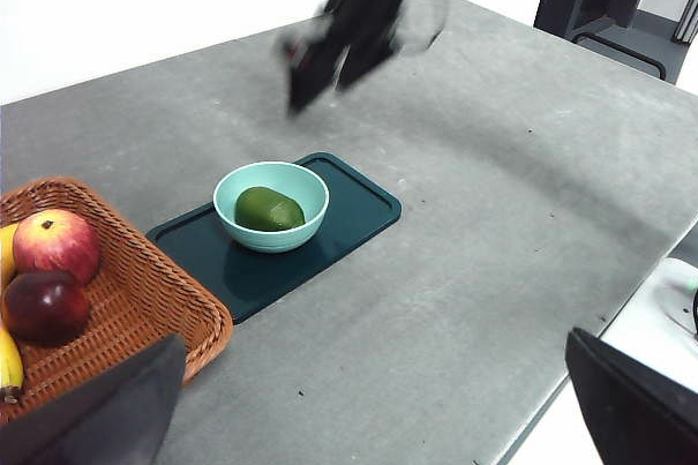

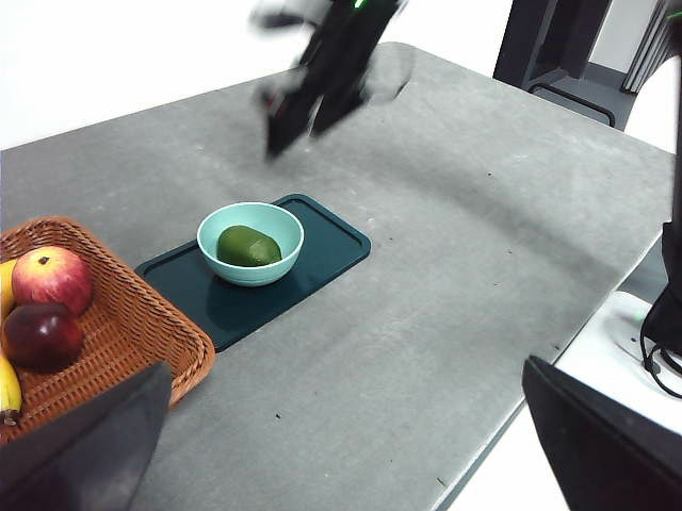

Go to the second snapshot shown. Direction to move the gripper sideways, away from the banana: right.
